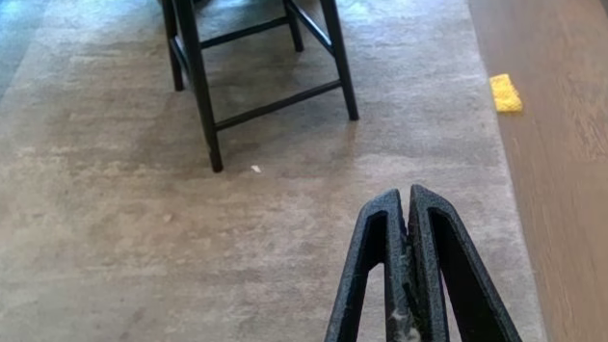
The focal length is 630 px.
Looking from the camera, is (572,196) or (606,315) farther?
(572,196)

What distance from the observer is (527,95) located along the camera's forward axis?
5.685 ft

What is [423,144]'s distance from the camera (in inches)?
64.50

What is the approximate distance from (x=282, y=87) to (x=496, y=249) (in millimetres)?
808

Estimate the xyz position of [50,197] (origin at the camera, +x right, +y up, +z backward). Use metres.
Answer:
(-0.646, -0.072, -1.656)

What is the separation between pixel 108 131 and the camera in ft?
5.934

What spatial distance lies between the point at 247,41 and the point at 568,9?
3.386ft

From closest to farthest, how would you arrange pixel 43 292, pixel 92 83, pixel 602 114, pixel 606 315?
pixel 606 315
pixel 43 292
pixel 602 114
pixel 92 83

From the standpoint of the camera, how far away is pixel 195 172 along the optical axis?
1.655 meters

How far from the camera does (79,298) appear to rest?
55.88 inches

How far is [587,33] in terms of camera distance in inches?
75.13

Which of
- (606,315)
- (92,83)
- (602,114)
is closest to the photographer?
(606,315)

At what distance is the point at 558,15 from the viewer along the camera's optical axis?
6.515ft

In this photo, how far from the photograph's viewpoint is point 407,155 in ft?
5.304

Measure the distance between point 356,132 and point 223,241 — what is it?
0.476m

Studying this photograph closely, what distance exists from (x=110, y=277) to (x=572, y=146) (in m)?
1.185

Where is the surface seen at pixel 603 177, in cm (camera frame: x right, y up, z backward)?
(74.1, -1.6, -149.5)

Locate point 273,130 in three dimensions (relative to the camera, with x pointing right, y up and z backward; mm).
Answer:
(-80, 105, -1736)

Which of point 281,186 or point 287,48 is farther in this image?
point 287,48

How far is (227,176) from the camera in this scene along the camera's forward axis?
1.635 m

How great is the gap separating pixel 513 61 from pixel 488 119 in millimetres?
280

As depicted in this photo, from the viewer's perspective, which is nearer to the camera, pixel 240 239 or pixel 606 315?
pixel 606 315

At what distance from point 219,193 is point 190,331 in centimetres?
39.5
